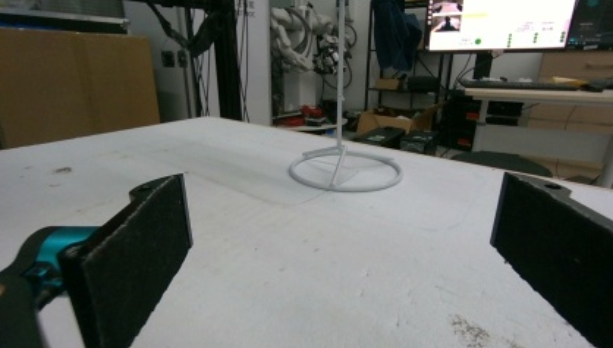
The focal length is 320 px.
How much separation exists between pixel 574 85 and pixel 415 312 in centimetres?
160.4

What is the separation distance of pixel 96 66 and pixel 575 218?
2.074m

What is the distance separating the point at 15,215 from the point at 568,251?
386mm

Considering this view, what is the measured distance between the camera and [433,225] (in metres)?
0.269

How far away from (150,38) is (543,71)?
8.584 ft

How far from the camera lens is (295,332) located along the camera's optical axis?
166 millimetres

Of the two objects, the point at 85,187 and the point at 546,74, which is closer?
the point at 85,187

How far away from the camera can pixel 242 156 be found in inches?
17.79

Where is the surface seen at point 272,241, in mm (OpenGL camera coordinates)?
(-26, -52, -246)

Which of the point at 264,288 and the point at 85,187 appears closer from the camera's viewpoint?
the point at 264,288

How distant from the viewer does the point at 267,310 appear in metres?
0.180

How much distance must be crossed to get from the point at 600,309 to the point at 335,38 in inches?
131.85

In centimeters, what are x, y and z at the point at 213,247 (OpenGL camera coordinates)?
(-6.9, -5.5, -23.8)

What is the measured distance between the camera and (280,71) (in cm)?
302.9

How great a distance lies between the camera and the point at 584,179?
75.89 inches

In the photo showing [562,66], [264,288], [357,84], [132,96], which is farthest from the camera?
[357,84]

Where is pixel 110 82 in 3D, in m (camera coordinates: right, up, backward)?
(-1.081, 0.502, -1.748)

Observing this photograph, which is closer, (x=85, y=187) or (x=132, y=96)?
(x=85, y=187)

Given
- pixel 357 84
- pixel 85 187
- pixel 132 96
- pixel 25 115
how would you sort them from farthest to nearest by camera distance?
1. pixel 357 84
2. pixel 132 96
3. pixel 25 115
4. pixel 85 187

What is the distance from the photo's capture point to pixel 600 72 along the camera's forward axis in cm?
187.3

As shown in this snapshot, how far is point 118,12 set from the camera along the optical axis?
203.3cm

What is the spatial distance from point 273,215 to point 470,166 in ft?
0.896

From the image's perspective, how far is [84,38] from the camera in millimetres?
1614
